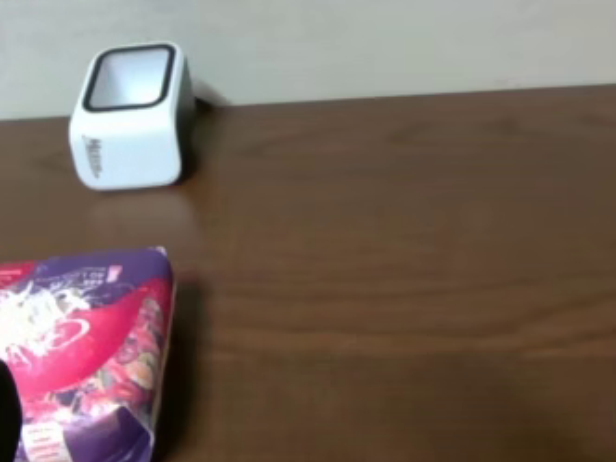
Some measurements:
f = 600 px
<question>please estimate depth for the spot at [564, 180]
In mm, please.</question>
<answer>The spot at [564, 180] sits about 437 mm away.</answer>
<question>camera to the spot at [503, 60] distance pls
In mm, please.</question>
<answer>It's roughly 559 mm from the lens.</answer>
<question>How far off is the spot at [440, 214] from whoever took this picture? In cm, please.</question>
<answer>About 41.9 cm from the camera.</answer>
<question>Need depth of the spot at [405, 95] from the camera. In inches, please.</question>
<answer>23.2 in.</answer>
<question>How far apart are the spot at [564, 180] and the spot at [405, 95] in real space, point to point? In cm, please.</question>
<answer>Approximately 20.2 cm.</answer>
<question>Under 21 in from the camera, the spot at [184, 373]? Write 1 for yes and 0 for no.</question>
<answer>1</answer>
